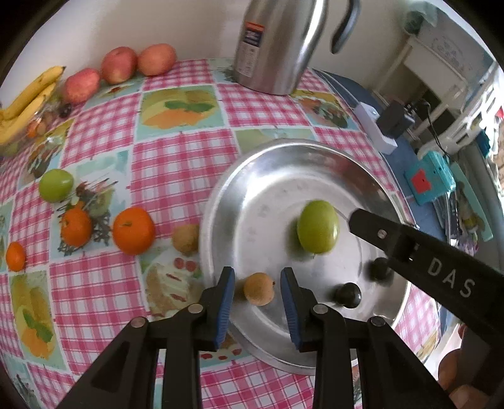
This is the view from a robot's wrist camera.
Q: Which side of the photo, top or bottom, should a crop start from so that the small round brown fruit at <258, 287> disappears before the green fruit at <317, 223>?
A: bottom
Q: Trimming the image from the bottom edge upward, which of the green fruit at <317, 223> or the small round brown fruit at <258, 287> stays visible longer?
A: the green fruit
